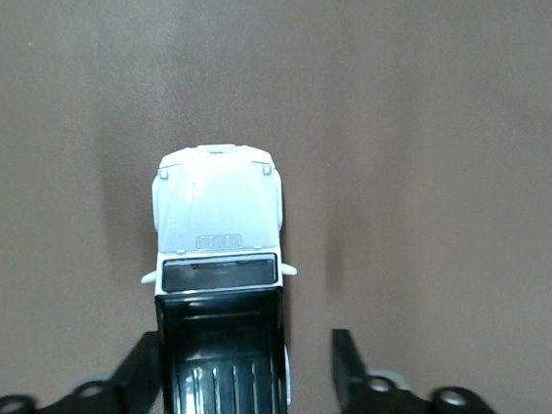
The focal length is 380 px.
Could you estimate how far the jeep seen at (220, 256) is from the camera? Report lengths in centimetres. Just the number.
14.0
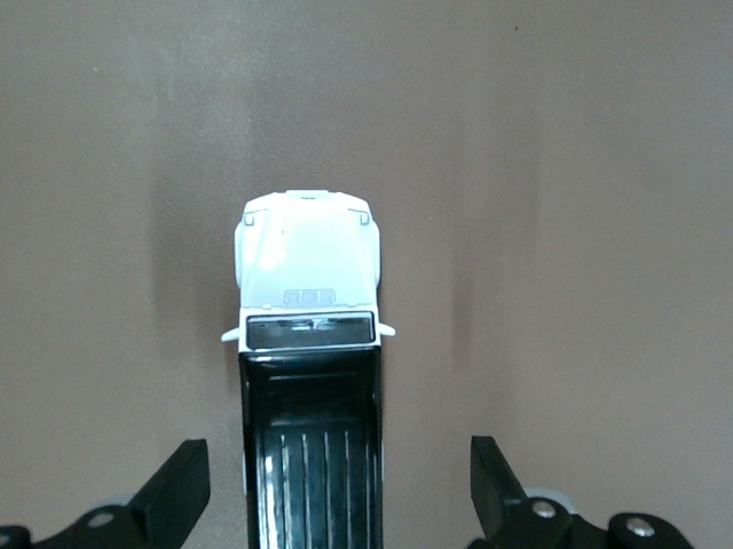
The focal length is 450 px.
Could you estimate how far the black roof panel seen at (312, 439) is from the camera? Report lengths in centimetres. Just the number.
13.7
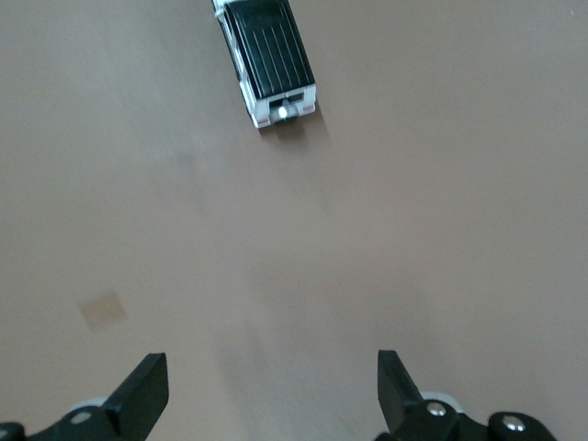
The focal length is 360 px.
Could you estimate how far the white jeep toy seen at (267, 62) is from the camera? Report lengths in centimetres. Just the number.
24.0
